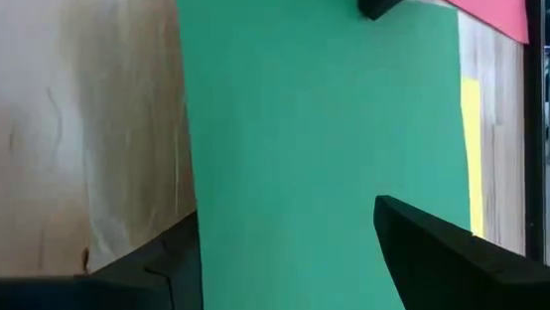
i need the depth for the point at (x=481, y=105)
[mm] 332
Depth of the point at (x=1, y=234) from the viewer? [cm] 8.5
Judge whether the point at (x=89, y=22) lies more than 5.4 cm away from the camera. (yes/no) Yes.
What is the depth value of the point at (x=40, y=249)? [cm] 9.0
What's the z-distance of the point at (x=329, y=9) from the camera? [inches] 6.8
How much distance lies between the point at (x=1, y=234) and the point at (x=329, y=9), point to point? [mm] 167
